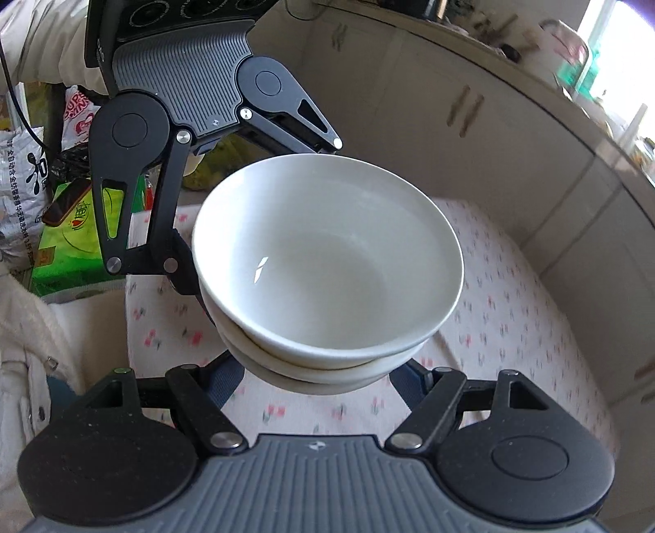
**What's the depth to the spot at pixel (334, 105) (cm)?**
about 124.8 centimetres

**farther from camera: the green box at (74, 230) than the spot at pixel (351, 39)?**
no

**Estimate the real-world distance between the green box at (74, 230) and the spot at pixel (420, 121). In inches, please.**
about 39.0 inches

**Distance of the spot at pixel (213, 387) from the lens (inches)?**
about 3.9 inches

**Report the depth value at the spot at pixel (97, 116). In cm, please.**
about 9.2 centimetres

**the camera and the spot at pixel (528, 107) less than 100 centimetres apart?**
yes

